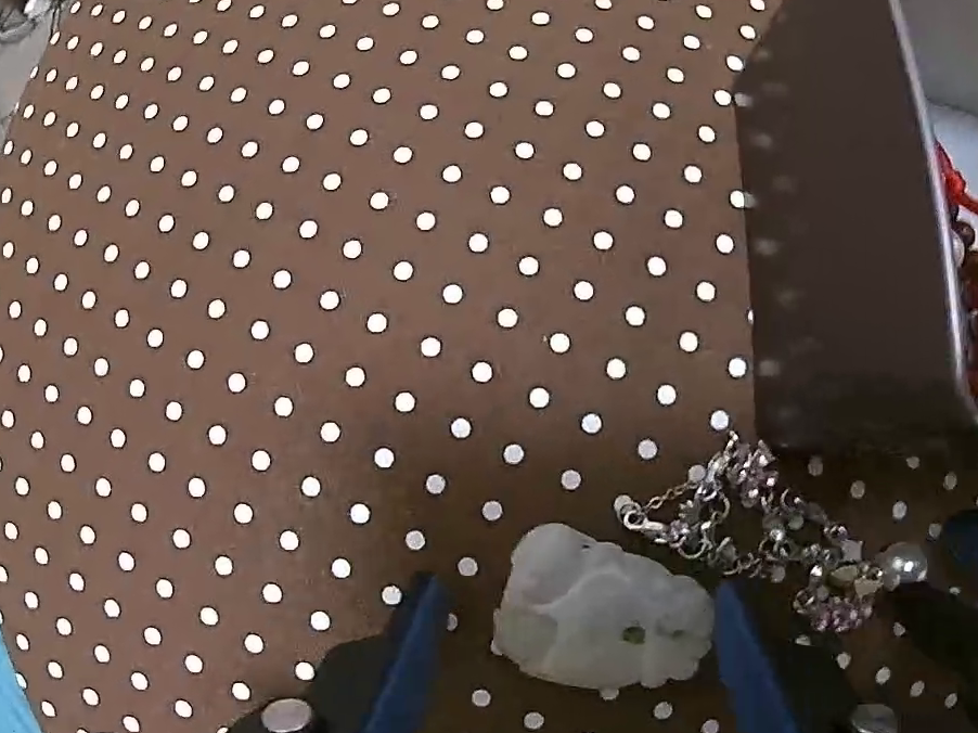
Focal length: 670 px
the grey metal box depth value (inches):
4
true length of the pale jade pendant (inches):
2
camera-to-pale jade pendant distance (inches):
5
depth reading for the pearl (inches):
6
